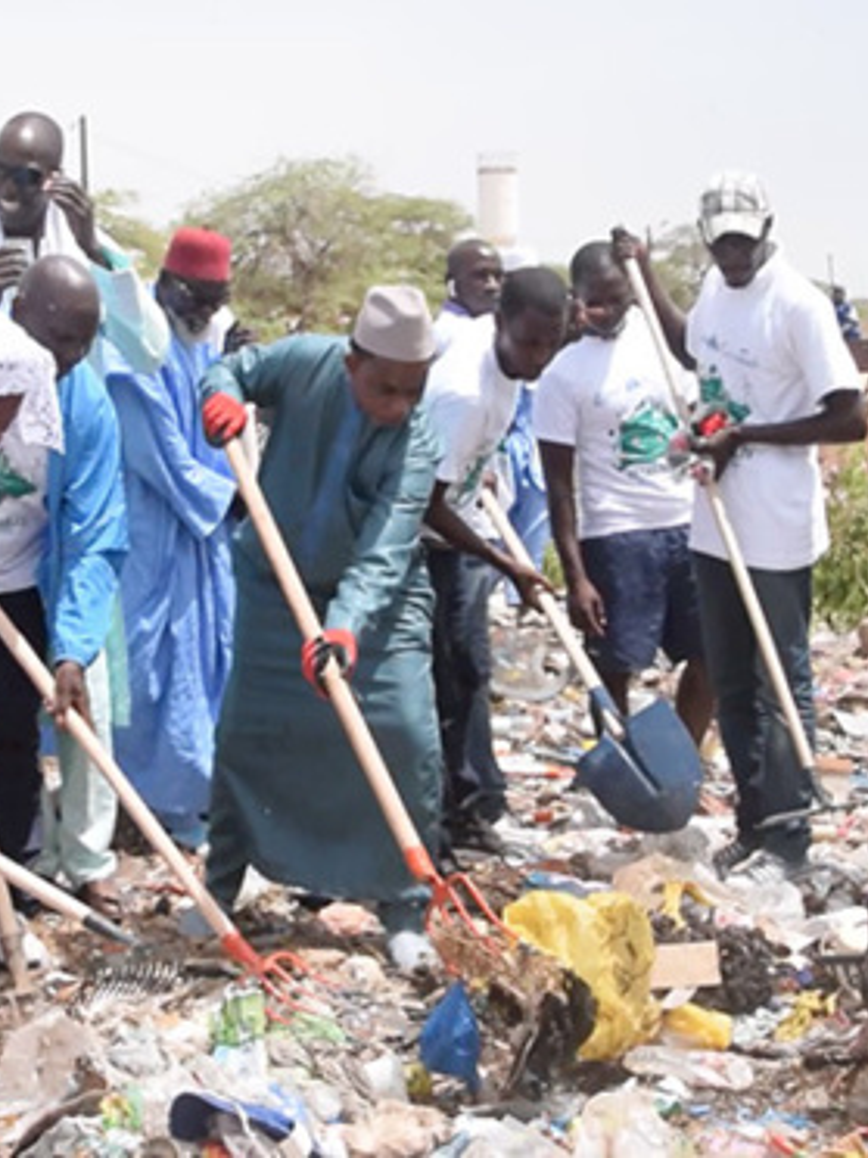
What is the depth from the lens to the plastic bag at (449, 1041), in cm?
439.8
